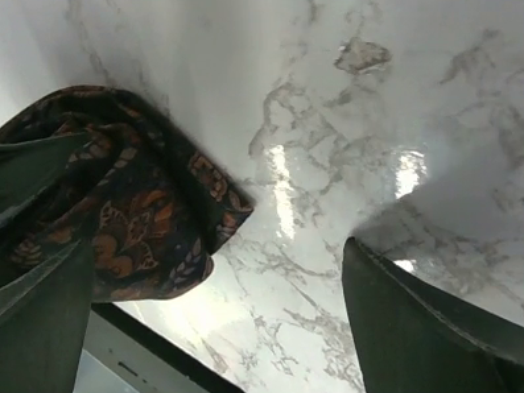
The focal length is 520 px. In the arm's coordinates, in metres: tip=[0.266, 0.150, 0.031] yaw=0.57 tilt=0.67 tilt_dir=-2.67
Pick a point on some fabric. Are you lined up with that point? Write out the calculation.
Fabric: pixel (155, 206)
Where the gripper would land if lowered vertically: (267, 202)
Offset right in the picture: about -0.031 m
Offset up in the picture: about -0.007 m
Picture right, in the arm's axes = (cos(yaw), sin(yaw)) = (cos(0.57), sin(0.57)) = (0.842, 0.540)
Picture up, in the arm's axes = (-sin(yaw), cos(yaw)) = (-0.540, 0.842)
Move = offset right * picture right + offset up * picture up = -0.031 * (0.842, 0.540) + (-0.007) * (-0.540, 0.842) = (-0.022, -0.023) m
Goal = tip + move = (0.266, 0.150) + (-0.022, -0.023) = (0.244, 0.127) m
Distance to move = sqrt((-0.022)^2 + (-0.023)^2) = 0.032 m
Lined up (within 0.02 m)? 0.032 >= 0.02, so no
